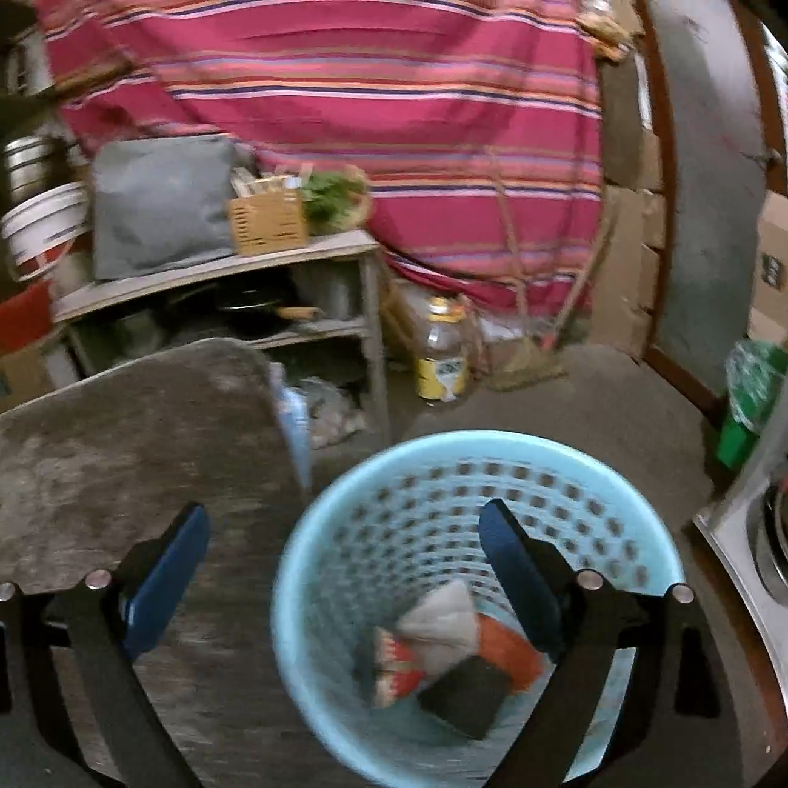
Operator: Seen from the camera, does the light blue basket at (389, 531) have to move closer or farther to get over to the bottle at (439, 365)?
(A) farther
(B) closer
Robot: A
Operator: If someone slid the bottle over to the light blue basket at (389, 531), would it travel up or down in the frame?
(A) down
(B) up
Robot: A
